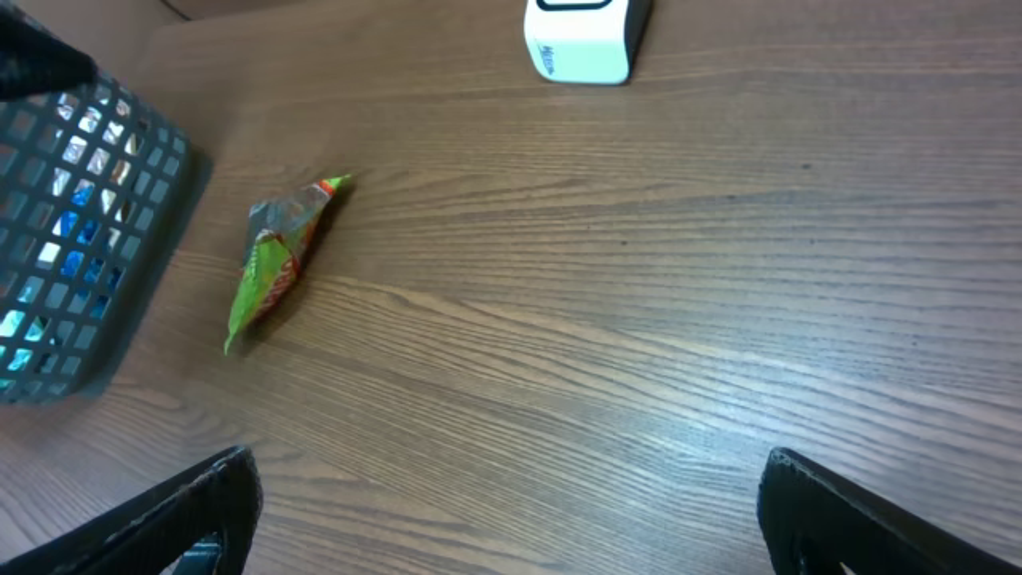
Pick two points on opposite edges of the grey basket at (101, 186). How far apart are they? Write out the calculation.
Physical size: about 35.3 cm
Edges: (102, 74), (102, 385)
Apparent size = 385 - 74 = 311 px
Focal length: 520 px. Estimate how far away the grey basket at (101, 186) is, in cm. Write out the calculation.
Depth = focal length * physical size / apparent size = 520 * 35.3 / 311 = 59.0 cm
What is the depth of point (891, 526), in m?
0.06
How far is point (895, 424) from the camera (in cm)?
29.4
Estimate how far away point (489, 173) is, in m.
0.48
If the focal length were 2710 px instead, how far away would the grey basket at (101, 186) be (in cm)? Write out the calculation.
Depth = focal length * physical size / apparent size = 2710 * 35.3 / 311 = 307.6 cm
